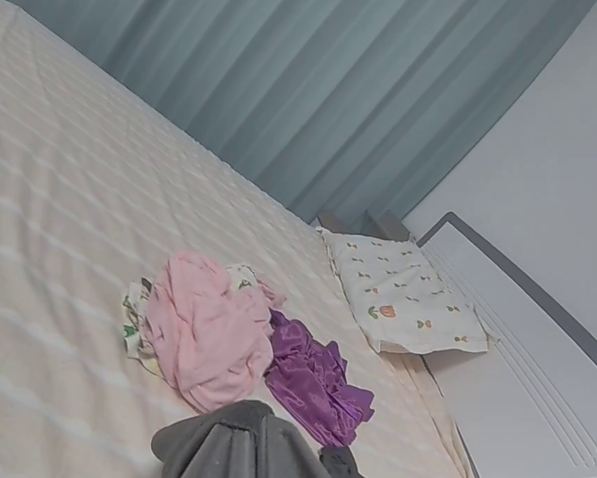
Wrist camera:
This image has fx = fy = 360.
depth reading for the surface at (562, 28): 5.0 ft.
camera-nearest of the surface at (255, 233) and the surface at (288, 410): The surface at (288, 410).
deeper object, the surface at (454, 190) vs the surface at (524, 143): The surface at (454, 190).
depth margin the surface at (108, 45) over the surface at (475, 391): 1.5 ft.
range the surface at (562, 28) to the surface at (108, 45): 7.4 ft.
